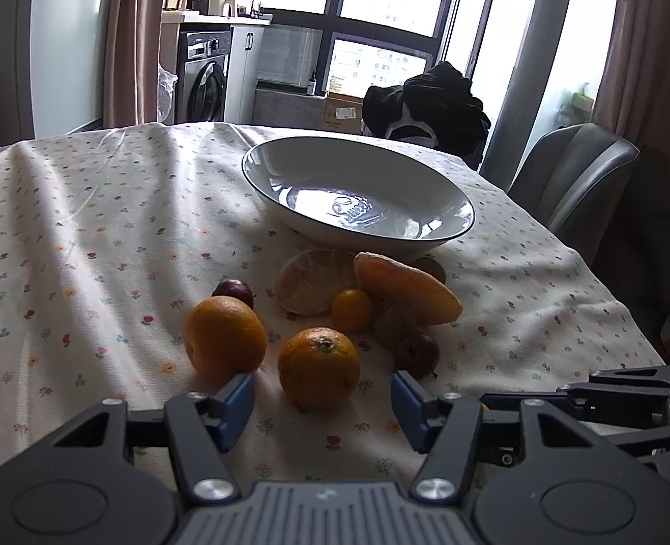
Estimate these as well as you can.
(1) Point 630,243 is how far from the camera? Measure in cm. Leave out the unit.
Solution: 105.4
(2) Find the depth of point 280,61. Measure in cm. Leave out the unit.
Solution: 253.4
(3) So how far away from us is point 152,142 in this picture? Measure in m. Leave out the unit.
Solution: 0.407
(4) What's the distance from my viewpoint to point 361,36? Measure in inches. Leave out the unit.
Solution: 93.1
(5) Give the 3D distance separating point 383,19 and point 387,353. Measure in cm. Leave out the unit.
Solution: 281.0
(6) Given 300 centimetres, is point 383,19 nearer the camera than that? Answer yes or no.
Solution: Yes
